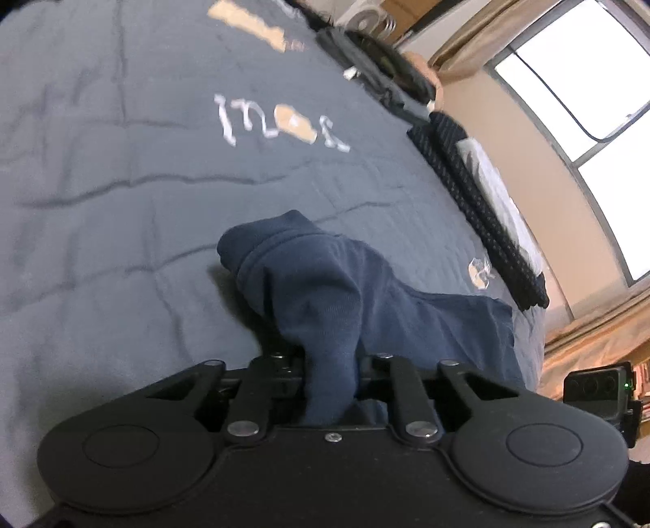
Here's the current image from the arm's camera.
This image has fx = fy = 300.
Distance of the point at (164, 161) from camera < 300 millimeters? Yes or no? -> Yes.
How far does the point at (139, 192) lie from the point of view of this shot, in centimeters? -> It's 13.9 centimeters away.
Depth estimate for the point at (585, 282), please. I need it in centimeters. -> I'd estimate 125.0 centimeters.
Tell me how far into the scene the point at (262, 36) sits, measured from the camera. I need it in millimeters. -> The camera is 445 millimeters from the point at (262, 36).
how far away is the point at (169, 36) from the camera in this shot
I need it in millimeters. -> 241 millimeters from the camera.
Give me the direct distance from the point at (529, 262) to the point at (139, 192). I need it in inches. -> Roughly 26.0 inches.
